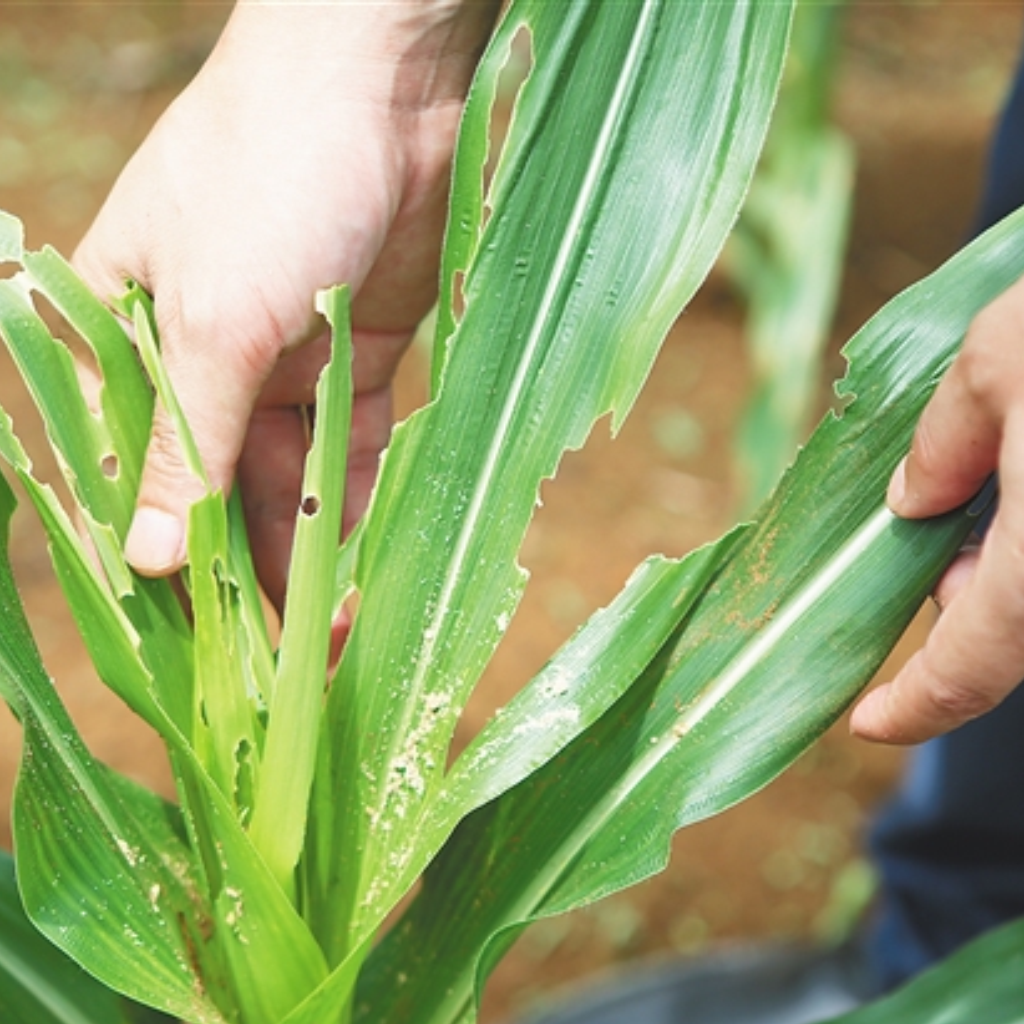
Between pixel 412,38 and pixel 93,918, the lens is nearest to pixel 93,918.
As the crow flies, the green corn leaf at 307,616 to pixel 422,683 is 4.1cm.
The image puts the green corn leaf at 307,616 at a depth of 57.4cm.
The distance from the camera to pixel 873,703 is 58.7cm.
The actual distance between pixel 873,703 and pixel 412,38 is close to 23.2cm.
Along the camera's viewing axis, pixel 422,683 is 59.8cm out.
